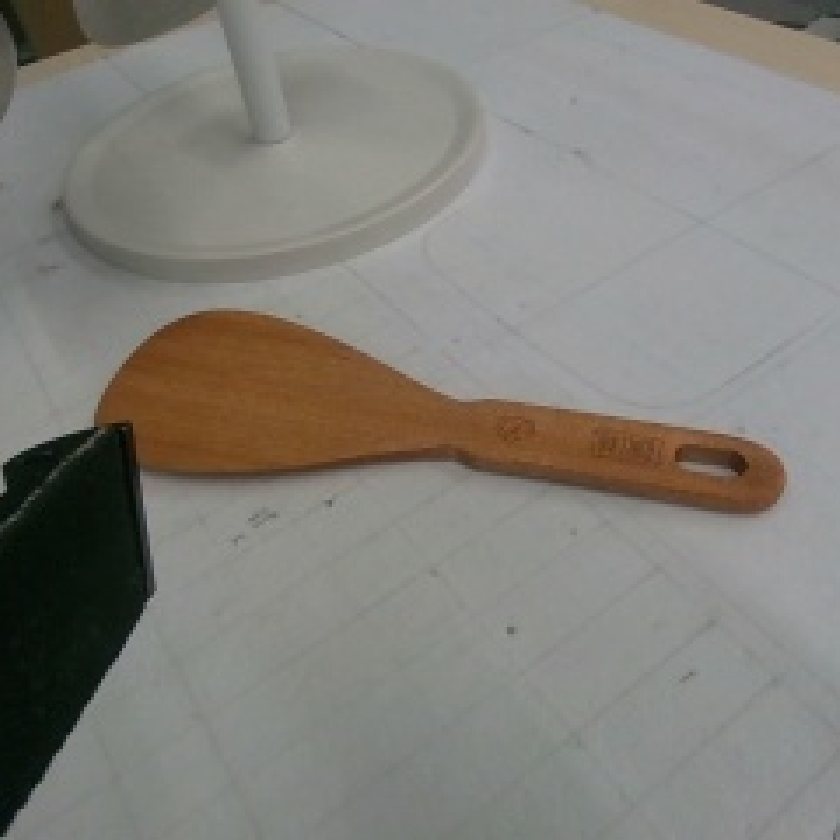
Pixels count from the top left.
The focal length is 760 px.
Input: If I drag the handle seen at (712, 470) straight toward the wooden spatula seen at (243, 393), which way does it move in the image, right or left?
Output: left
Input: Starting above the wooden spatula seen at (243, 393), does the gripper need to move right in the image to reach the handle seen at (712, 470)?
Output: yes
